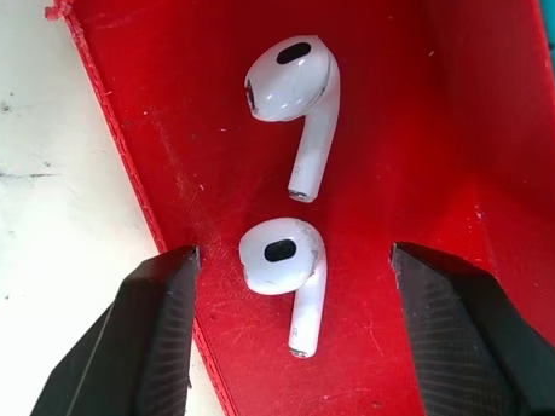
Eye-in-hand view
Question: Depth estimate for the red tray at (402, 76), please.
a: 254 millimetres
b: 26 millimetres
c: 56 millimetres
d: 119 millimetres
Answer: d: 119 millimetres

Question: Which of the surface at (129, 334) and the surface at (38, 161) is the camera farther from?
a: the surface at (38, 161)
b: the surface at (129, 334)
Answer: a: the surface at (38, 161)

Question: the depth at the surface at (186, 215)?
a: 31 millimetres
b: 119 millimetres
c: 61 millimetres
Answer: b: 119 millimetres

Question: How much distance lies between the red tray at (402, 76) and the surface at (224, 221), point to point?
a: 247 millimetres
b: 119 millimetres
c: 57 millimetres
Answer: c: 57 millimetres

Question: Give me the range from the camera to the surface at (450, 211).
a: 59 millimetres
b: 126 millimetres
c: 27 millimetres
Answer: b: 126 millimetres

